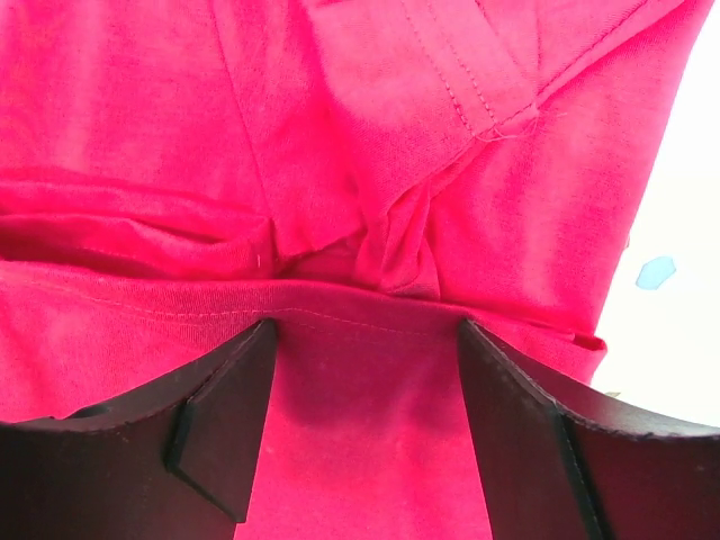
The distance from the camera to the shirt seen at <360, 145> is 0.126 metres.
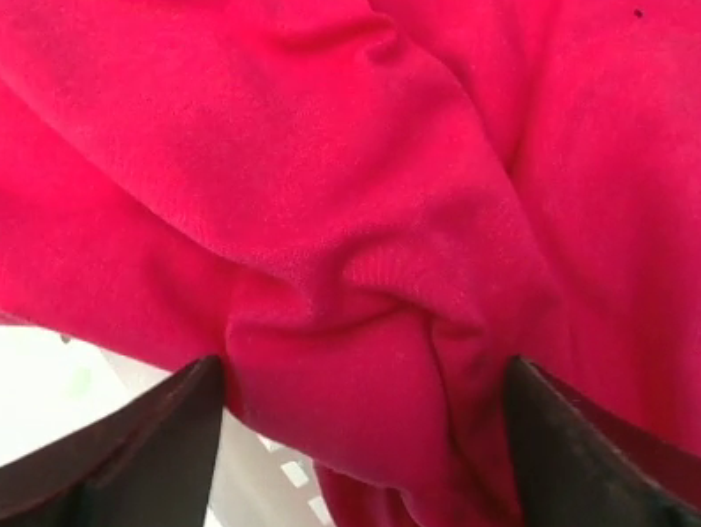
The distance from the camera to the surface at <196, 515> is 0.128 metres.
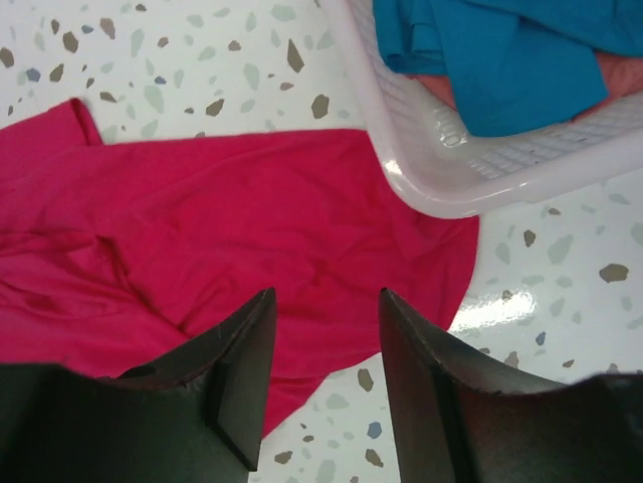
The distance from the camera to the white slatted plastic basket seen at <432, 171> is 0.232 metres.
